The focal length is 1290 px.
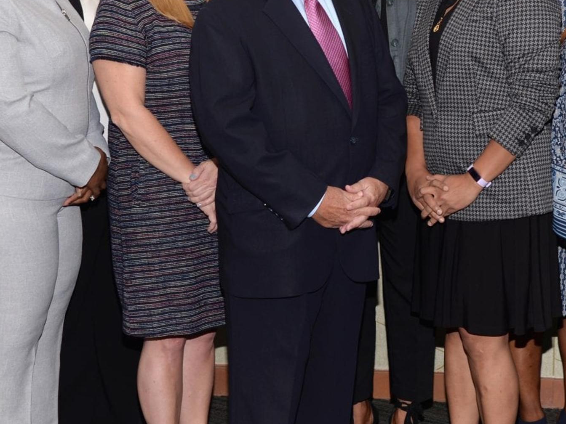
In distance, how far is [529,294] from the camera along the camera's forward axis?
10.6ft

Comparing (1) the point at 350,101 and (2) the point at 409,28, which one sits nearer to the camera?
(1) the point at 350,101

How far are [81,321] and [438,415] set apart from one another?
136 centimetres

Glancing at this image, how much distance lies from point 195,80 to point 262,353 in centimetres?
65

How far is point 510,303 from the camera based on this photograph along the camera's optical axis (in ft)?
10.6

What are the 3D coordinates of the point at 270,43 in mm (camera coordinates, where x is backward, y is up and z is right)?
(-2876, 377, -26)

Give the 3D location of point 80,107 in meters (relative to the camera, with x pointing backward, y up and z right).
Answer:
(-3.29, 0.26, -0.51)

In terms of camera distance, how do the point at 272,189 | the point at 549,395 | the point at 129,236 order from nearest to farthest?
the point at 272,189, the point at 129,236, the point at 549,395

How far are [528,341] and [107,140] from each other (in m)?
1.37

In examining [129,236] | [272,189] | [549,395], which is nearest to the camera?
[272,189]

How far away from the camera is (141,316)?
336 cm

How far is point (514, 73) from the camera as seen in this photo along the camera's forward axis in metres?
3.15

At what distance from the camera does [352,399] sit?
327 cm

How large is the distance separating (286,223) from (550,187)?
75cm

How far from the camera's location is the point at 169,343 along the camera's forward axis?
3.47 metres

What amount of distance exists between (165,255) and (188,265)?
69 millimetres

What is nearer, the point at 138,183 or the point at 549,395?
the point at 138,183

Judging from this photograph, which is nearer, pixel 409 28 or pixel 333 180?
pixel 333 180

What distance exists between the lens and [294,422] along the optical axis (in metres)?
3.19

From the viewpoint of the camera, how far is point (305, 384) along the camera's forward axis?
10.3 feet

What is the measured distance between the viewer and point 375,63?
10.0 feet

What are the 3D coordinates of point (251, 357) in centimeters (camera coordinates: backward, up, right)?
(-300, -34, -7)

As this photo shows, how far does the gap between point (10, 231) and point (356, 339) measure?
883mm
